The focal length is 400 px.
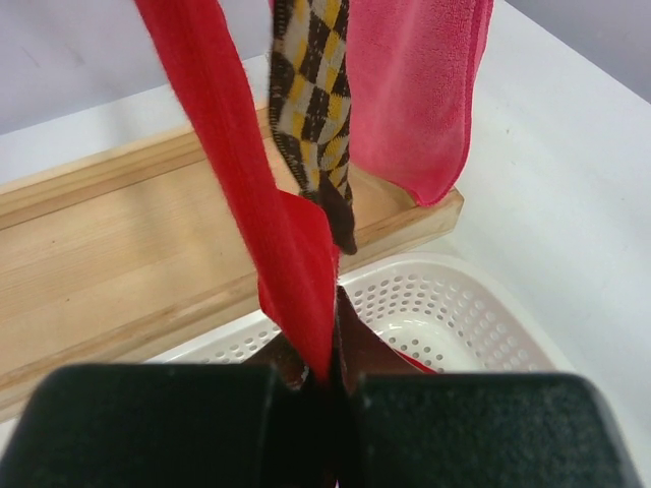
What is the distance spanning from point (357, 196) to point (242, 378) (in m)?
0.425

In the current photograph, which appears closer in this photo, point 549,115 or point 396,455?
point 396,455

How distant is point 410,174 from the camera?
1.273 feet

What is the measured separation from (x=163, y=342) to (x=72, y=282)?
5.72 inches

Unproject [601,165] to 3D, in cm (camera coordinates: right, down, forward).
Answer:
(32.2, -9.6, 46.8)

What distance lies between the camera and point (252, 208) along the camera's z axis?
6.3cm

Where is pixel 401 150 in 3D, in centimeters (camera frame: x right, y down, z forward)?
(6.2, -8.4, 35.4)

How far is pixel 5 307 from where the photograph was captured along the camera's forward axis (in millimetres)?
397

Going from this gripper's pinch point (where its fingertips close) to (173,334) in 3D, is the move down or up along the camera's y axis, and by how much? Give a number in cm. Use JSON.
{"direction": "down", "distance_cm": 5.9}

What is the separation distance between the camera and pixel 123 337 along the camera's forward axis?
326mm

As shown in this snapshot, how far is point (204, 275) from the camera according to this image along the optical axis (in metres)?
0.408

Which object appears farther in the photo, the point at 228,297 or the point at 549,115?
the point at 549,115

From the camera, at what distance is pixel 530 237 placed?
1.377ft

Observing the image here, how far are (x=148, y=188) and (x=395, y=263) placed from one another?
0.324 m

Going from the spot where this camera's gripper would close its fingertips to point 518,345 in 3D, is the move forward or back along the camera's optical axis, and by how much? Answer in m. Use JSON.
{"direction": "forward", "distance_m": 0.141}

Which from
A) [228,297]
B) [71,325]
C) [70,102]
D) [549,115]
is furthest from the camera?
[70,102]

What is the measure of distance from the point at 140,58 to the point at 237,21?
149mm

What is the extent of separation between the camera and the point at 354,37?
1.056ft

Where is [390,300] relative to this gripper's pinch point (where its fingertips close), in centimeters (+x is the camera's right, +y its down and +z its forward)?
(5.3, 2.9, 19.6)

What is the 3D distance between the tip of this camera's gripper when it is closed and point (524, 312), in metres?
0.198

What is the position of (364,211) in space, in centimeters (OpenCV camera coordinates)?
(3.7, -3.7, 44.1)

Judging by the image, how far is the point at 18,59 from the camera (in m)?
0.505

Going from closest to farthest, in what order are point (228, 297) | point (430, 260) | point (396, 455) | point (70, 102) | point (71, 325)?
1. point (396, 455)
2. point (430, 260)
3. point (228, 297)
4. point (71, 325)
5. point (70, 102)

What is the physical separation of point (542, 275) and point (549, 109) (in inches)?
10.18

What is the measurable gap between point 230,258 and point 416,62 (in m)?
0.261

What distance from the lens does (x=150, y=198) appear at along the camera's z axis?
0.464 meters

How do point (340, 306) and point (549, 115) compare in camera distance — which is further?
point (549, 115)
